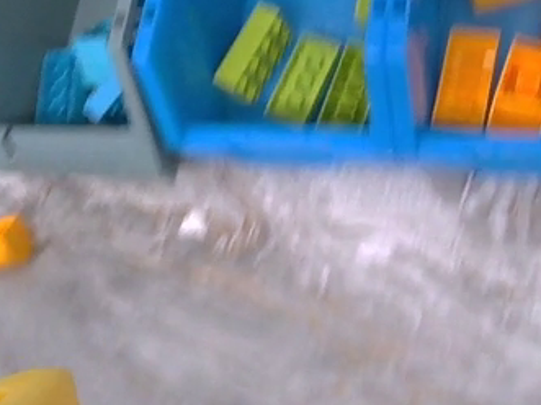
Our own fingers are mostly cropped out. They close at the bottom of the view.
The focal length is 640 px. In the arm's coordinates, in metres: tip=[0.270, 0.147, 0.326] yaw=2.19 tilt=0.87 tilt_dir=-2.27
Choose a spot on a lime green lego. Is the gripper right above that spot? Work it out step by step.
Lime green lego: at (255, 53)
Spot straight below the gripper: (472, 403)
Gap right in the picture ~ -0.121 m
Gap up in the picture ~ 0.231 m
Picture right, in the arm's axes = (cos(yaw), sin(yaw)) = (cos(2.19), sin(2.19)) = (-0.580, 0.814)
Picture up, in the arm's axes = (-sin(yaw), cos(yaw)) = (-0.814, -0.580)
Move = gap right * picture right + gap up * picture up = -0.121 * (-0.580, 0.814) + 0.231 * (-0.814, -0.580) = (-0.118, -0.232) m
Target = tip + move = (0.270, 0.147) + (-0.118, -0.232) = (0.152, -0.085) m
Distance to move = sqrt((-0.118)**2 + (-0.232)**2) = 0.260 m
Lined up (within 0.02 m)? 0.260 >= 0.02, so no
